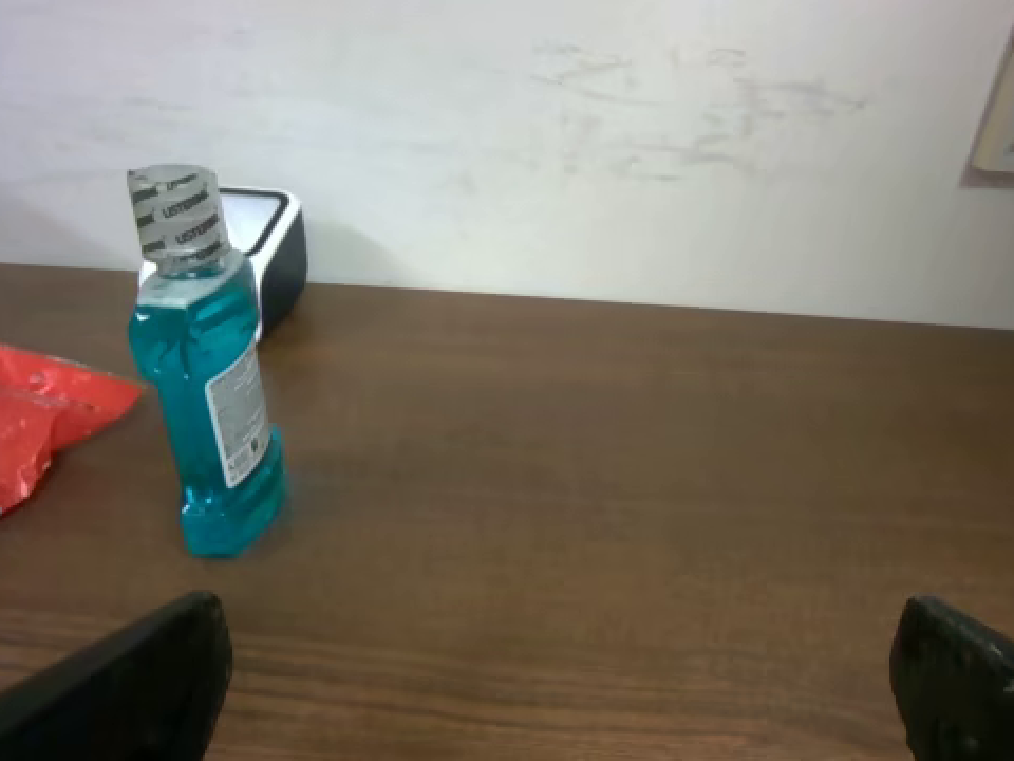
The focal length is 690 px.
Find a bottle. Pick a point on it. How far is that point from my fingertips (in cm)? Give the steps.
Where the fingertips would meet: at (556, 629), depth: about 9.5 cm
Bottle: at (195, 316), depth: about 27.2 cm
Ahead = object depth - fingertip depth = 27.2 - 9.5 = 17.7 cm
Right of the fingertips: about -14.4 cm
Down from the fingertips: about -5.9 cm
Straight-line distance = sqrt(ahead^2 + right^2 + down^2) = sqrt(17.7^2 + (-14.4)^2 + (-5.9)^2) = 23.6 cm
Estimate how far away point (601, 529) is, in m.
0.364
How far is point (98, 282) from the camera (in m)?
0.606
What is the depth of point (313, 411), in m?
0.447
